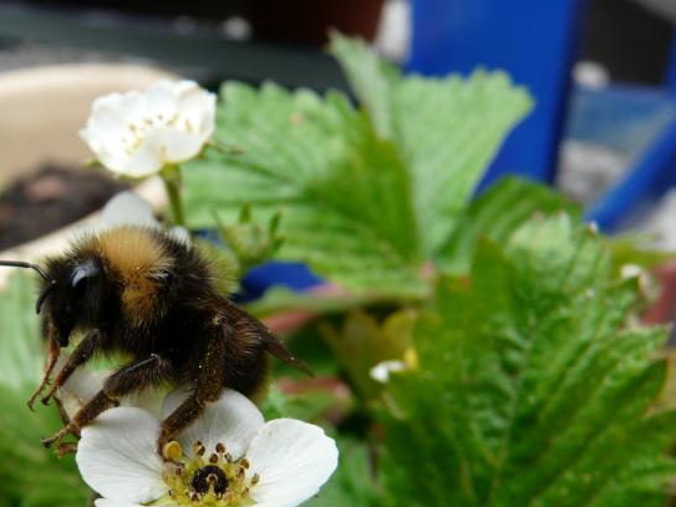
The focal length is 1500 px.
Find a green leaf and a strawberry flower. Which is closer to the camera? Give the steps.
Green leaf: pixel (356, 166), depth ≈ 14.2 cm
Strawberry flower: pixel (202, 467), depth ≈ 9.4 cm
Depths: 9.4 < 14.2
Closer to the camera: strawberry flower
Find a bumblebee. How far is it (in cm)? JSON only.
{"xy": [147, 326], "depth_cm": 9.4}
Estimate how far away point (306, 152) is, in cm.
14.4
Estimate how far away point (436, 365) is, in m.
0.120
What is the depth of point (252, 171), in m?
0.143
